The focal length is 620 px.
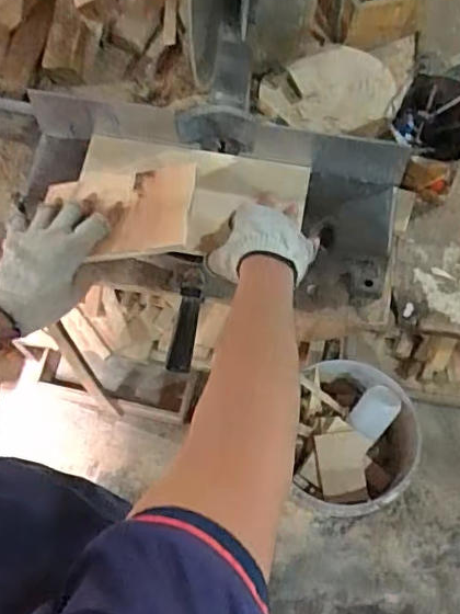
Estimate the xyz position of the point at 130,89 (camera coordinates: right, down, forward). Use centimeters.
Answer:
(-13.4, -29.0, 90.0)

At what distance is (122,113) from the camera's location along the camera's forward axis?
763 millimetres

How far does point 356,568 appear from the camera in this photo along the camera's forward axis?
1.300 m

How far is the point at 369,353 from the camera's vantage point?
1.293 m

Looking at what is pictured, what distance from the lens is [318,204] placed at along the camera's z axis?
30.08 inches

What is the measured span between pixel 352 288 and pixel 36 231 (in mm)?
371

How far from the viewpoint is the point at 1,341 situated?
0.596m

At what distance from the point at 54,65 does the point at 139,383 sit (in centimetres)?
77.2

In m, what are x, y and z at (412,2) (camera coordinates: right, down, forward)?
(0.242, -0.395, 0.875)

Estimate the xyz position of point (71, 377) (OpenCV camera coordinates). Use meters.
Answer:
(-0.370, 0.171, 1.458)

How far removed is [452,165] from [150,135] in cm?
35.9

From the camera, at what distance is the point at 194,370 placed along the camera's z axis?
136.5cm

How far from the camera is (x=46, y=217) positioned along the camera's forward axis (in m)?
0.687

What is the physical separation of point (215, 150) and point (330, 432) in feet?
1.994

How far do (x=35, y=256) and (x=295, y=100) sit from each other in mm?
436

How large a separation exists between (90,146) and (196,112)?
139mm

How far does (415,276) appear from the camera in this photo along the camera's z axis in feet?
2.587

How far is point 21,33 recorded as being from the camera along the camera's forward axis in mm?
905
